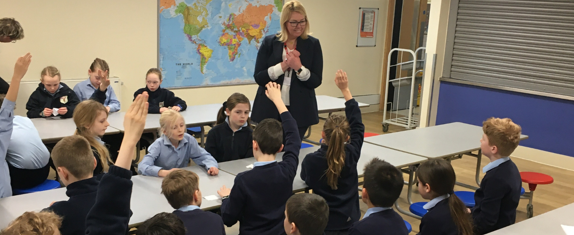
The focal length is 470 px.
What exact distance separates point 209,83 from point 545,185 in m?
4.29

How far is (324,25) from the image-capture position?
7.64 meters

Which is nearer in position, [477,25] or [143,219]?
[143,219]

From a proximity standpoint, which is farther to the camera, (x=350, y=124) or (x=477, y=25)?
(x=477, y=25)

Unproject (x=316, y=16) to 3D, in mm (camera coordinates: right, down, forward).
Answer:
(473, -1602, 7494)

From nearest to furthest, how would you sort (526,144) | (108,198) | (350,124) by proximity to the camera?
(108,198)
(350,124)
(526,144)

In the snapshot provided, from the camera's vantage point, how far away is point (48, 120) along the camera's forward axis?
4037mm

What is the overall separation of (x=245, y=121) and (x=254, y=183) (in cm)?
129

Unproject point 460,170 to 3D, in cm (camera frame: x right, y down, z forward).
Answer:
(192, 58, 524)

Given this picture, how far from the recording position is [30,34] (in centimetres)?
501

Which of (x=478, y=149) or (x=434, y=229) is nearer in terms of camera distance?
(x=434, y=229)

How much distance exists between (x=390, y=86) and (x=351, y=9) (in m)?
1.64

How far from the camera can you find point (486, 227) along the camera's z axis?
99.0 inches

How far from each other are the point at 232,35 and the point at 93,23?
190 cm

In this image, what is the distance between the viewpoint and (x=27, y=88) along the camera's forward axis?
16.4 feet

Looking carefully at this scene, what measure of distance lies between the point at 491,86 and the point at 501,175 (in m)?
3.83

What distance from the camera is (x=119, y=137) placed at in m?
4.24

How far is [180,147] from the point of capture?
304cm

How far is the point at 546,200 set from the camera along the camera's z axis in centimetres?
444

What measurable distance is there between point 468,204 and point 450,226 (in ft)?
3.36

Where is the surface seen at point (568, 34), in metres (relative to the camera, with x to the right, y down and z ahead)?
(3.18, -0.94, 5.37)

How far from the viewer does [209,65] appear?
6.54 metres

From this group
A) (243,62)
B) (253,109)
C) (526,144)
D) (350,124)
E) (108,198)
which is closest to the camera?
(108,198)
